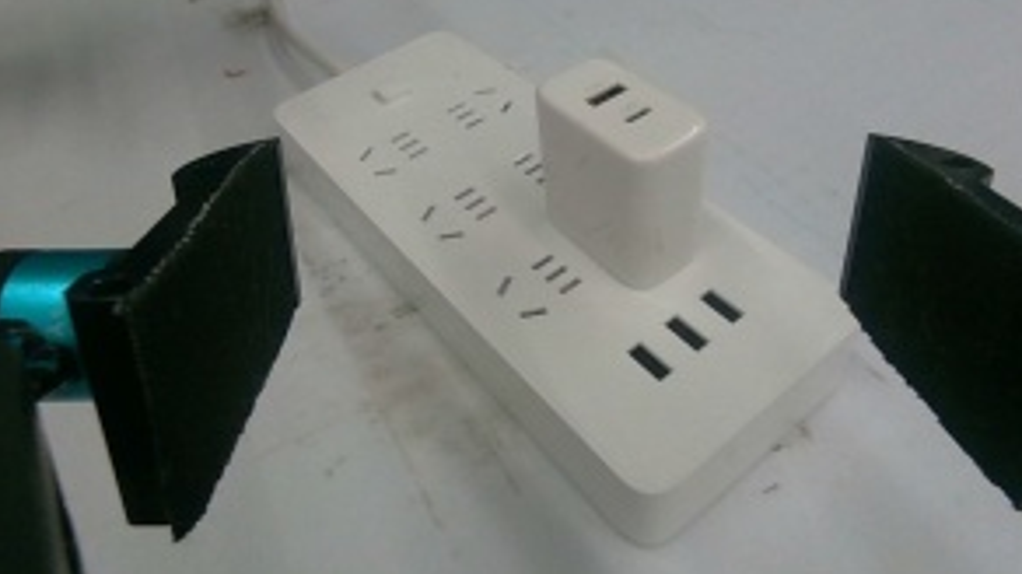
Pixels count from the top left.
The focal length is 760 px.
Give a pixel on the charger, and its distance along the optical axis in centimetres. x=621, y=190, 20.0 centimeters
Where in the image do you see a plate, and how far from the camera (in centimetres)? not visible
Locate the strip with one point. x=680, y=386
